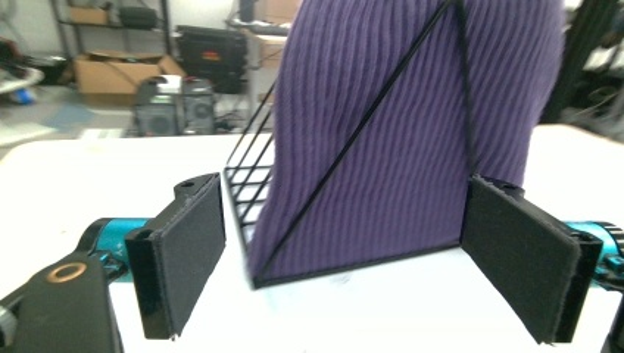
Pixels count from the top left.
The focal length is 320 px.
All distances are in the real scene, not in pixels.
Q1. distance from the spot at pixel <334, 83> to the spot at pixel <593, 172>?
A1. 48 centimetres

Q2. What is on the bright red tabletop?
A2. The tabletop is white, not red; a wire rack with fabric is on it.

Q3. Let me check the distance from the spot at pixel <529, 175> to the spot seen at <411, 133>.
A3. 31 centimetres

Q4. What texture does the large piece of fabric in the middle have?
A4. It has a ribbed texture with narrow raised lines running along it.

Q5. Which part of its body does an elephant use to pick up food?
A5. An elephant uses its trunk to pick up food.

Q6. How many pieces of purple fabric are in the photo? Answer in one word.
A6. One

